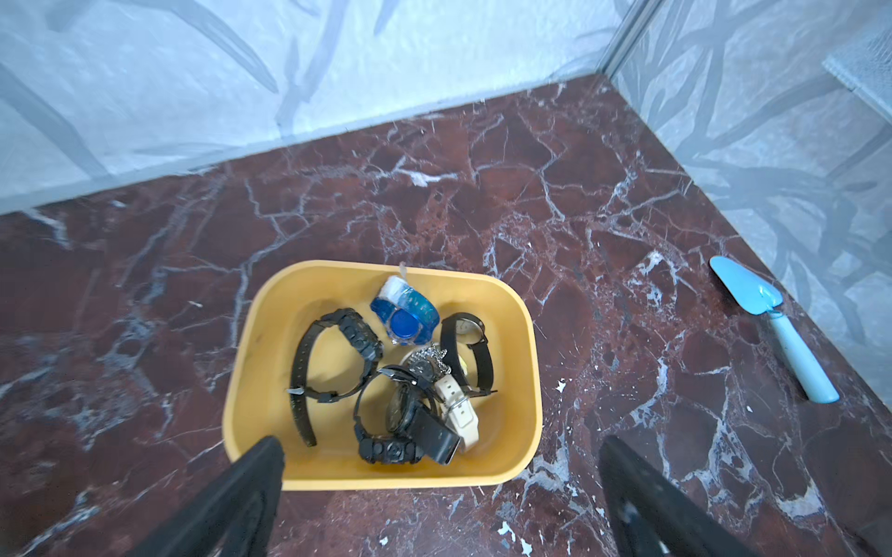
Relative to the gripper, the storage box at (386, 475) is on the left.
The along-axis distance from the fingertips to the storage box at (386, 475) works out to 3.3 in.
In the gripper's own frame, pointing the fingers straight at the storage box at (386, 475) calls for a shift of 1.7 in left and 5.7 in down.
